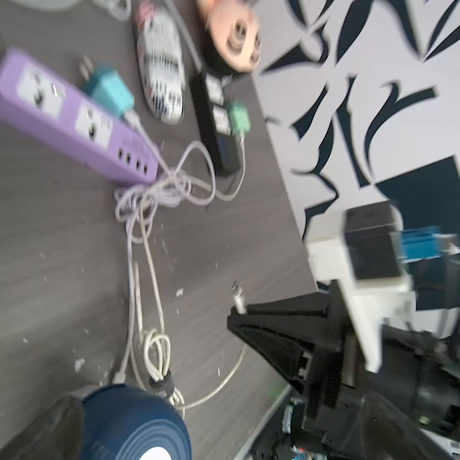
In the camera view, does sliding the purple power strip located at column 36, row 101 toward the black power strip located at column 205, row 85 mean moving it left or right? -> right
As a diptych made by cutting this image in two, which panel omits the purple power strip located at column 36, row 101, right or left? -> right
